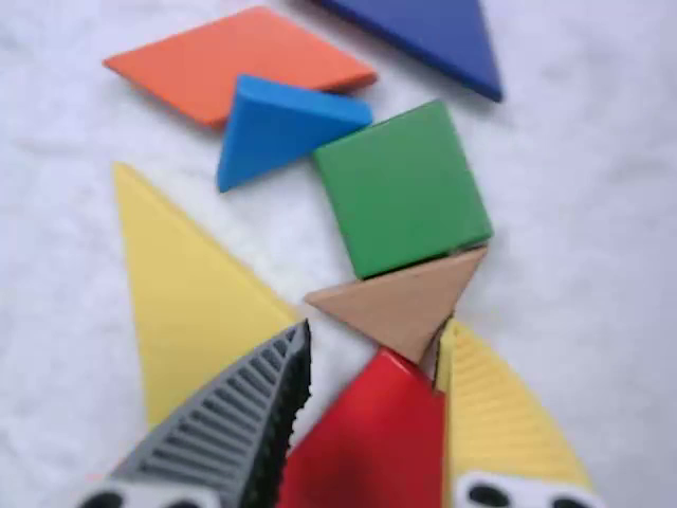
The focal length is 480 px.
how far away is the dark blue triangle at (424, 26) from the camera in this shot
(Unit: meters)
About 0.117 m.
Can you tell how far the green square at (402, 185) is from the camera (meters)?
That's 0.122 m.
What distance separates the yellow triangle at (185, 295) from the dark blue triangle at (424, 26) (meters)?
I get 0.095 m.
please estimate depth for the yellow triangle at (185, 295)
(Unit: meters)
The depth is 0.138 m.
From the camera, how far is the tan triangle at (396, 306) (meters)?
I'd say 0.123 m.
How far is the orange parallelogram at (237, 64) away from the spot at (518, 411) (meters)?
Straight line: 0.108 m.
